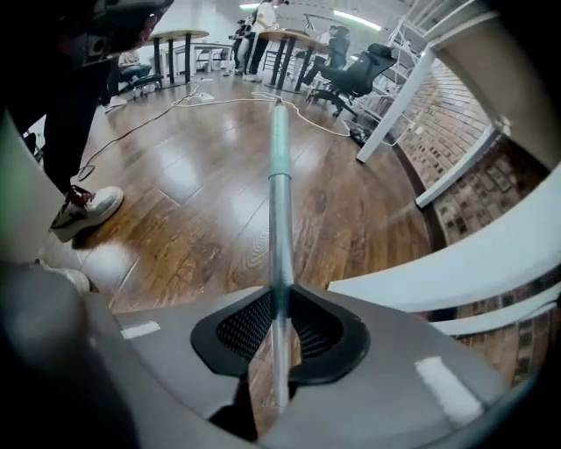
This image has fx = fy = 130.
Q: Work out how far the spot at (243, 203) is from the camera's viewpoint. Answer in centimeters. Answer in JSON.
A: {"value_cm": 33.2}
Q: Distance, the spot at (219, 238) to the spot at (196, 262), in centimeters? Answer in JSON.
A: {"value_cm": 7.0}
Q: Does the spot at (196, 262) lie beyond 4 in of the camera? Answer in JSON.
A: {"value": true}
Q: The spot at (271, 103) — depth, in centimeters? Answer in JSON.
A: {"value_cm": 82.3}
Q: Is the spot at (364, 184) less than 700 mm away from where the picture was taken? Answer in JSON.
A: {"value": true}
